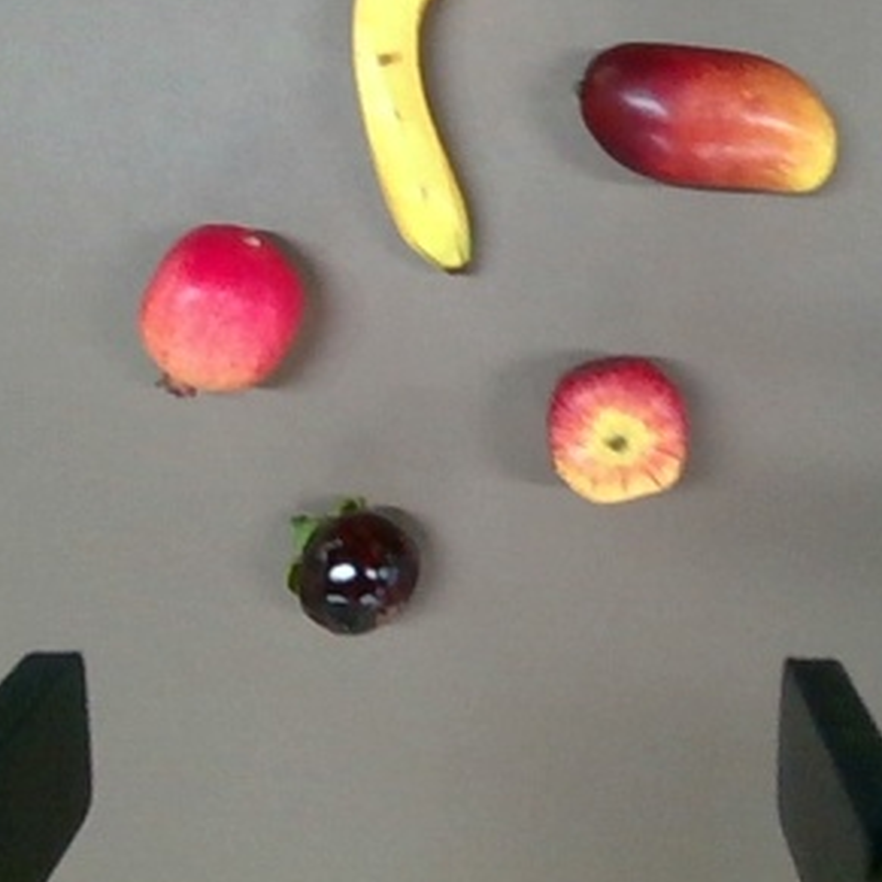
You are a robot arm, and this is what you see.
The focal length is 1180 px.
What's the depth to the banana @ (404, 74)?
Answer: 55.6 centimetres, roughly.
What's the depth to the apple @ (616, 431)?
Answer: 53.1 centimetres, roughly.
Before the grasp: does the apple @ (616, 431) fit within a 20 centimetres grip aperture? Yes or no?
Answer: yes
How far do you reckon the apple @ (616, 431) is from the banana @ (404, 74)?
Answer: About 19.4 centimetres apart.
